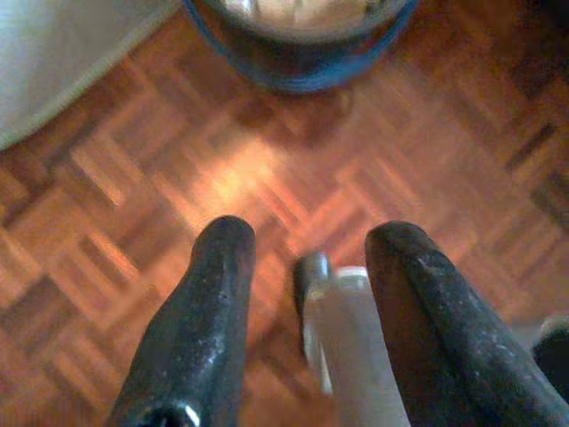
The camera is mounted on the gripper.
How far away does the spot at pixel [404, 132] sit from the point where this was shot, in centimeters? Approximately 66 centimeters.
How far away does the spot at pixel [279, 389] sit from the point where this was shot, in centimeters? Approximately 65 centimeters.
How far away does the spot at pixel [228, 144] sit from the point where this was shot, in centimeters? Approximately 65 centimeters.
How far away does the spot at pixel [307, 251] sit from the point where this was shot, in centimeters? Approximately 65 centimeters.
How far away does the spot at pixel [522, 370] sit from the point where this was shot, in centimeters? Approximately 6 centimeters.
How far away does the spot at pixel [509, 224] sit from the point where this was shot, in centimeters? Approximately 67 centimeters.
